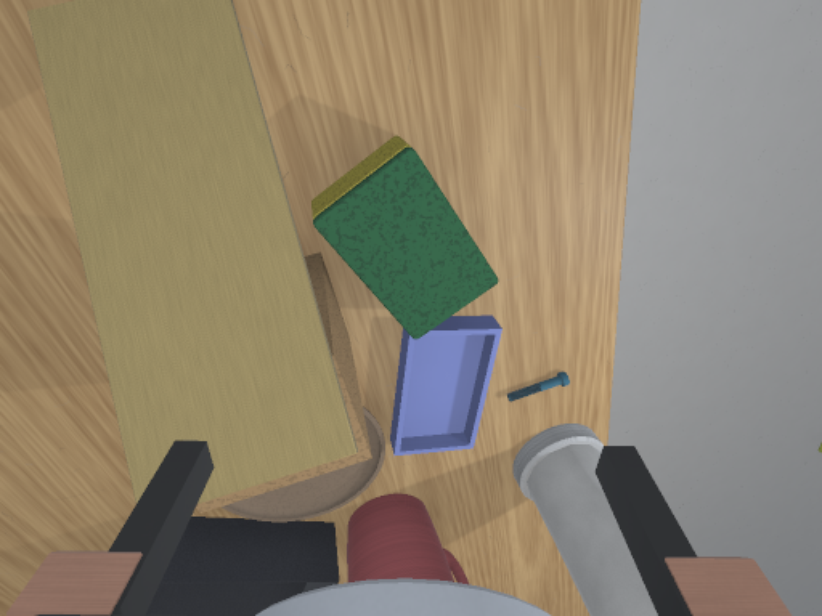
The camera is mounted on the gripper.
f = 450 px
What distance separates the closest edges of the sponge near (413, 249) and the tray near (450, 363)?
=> about 6 millimetres
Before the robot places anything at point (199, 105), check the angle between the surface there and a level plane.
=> about 39°
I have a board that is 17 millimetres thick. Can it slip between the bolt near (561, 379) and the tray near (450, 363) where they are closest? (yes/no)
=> yes
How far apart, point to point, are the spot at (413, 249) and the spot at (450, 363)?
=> about 125 millimetres
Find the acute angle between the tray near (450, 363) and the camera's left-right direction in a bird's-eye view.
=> about 84°
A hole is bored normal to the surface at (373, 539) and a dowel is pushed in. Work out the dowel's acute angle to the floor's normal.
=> about 85°
